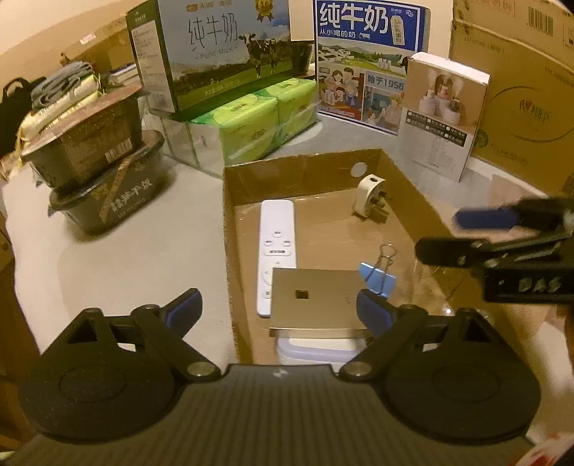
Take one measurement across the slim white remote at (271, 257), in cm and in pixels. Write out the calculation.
Actual size ≈ 3.9 cm
Opposite edges: (258, 257), (296, 259)
Size in the image = sqrt((296 - 258)^2 + (259 - 257)^2) = 38 px
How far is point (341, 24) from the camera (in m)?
0.402
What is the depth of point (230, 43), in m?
0.345
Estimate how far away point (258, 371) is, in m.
0.059
